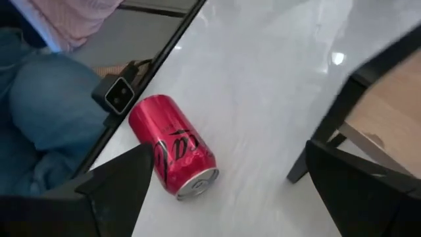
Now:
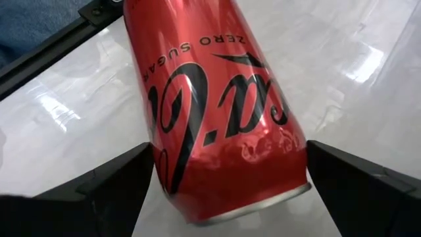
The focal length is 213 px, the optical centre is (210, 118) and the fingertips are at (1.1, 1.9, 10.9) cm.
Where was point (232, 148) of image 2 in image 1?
[179, 163]
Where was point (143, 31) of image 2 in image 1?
[141, 132]
